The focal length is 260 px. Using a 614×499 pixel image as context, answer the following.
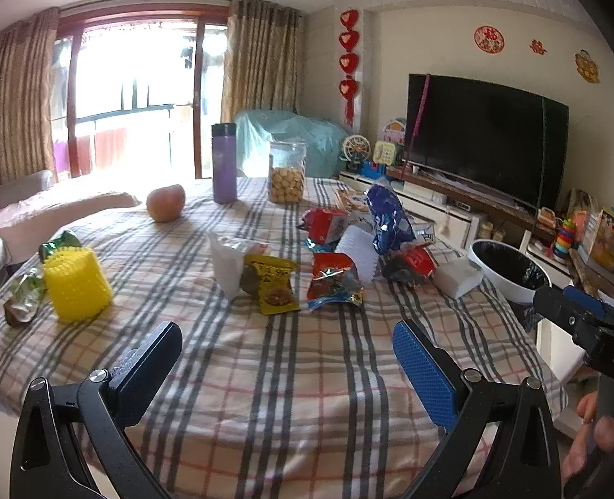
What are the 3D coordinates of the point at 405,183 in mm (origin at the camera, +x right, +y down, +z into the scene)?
(700, -459, 1665)

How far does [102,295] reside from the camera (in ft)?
0.74

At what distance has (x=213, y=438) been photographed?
5.53 inches

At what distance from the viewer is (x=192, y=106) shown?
2.13 meters

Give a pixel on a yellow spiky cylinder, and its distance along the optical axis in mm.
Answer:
(77, 285), 190 mm

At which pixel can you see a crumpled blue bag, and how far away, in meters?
[389, 219], 0.312 meters

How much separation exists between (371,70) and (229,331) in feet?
8.11

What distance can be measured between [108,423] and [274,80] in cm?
302.8

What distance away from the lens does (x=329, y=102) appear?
235.5cm

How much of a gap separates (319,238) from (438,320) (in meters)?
0.21

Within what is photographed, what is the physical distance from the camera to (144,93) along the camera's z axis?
2641 millimetres

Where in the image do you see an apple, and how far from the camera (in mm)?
(166, 202), 460 mm

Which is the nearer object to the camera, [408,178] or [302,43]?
[408,178]

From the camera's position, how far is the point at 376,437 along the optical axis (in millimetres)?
150

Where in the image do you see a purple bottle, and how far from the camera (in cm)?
(224, 163), 55.3 cm

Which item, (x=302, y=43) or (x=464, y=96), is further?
(x=302, y=43)

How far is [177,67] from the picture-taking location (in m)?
2.59

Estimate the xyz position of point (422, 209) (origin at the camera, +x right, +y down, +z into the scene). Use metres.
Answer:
(0.770, -0.264, 1.558)

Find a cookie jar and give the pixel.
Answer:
(286, 171)

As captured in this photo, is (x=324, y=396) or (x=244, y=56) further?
(x=244, y=56)

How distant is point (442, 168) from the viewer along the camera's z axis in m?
1.55

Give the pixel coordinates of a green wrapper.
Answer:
(60, 244)

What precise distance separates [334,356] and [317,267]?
0.12 metres
